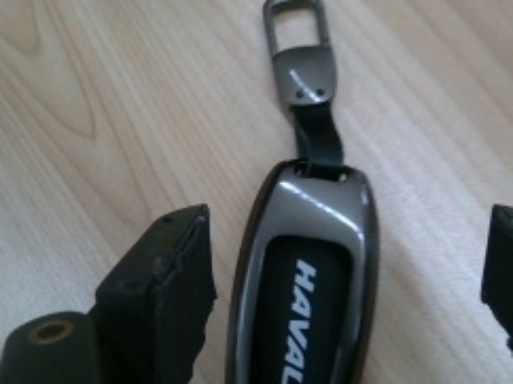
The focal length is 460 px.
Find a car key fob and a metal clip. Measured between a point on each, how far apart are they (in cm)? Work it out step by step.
Car key fob: pixel (308, 264), depth ≈ 13.1 cm
Metal clip: pixel (304, 68), depth ≈ 15.0 cm
Offset across the image ≈ 6.1 cm
Depth offset = 15.0 - 13.1 = 1.9 cm
Total distance = √(offset across the image² + depth offset²) = √(6.1² + 1.9²) = 6.4 cm
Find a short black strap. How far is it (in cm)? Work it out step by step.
Location: (321, 151)
Edges: (297, 144), (337, 139)
Size in the image = √((337 - 297)² + (144 - 139)²) = 40 px
Actual size ≈ 1.2 cm
Distance = focal length · actual size / size in the image = 460 · 1.2 / 40 = 13.8 cm
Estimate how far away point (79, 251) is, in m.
0.153
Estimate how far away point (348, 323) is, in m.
0.128
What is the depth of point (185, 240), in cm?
8.4
